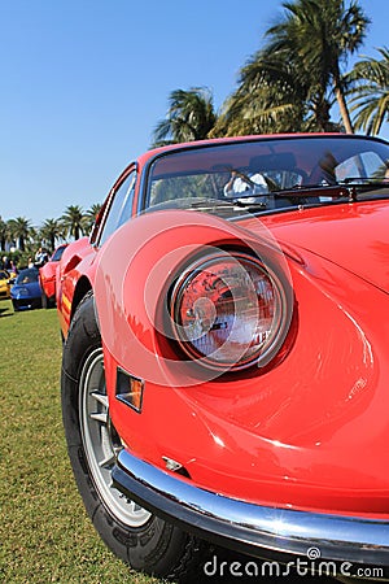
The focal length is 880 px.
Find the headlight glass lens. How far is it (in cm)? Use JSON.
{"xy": [228, 310], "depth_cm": 135.9}
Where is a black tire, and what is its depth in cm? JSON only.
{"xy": [105, 444], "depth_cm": 178.8}
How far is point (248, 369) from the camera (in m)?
1.345
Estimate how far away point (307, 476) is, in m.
1.258
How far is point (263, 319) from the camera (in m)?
1.357
